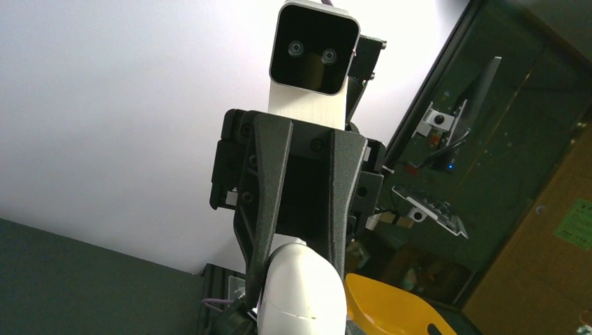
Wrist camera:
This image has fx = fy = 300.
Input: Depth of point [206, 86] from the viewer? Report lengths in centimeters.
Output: It's 62.9 cm away.
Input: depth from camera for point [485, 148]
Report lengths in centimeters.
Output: Point [485, 148] sits about 282.2 cm away.
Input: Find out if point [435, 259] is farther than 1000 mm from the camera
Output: Yep.
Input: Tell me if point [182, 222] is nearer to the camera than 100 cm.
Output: Yep.
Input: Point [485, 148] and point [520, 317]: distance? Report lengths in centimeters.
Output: They're about 171.0 cm apart.
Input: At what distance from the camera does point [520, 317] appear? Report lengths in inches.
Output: 115.8 in.
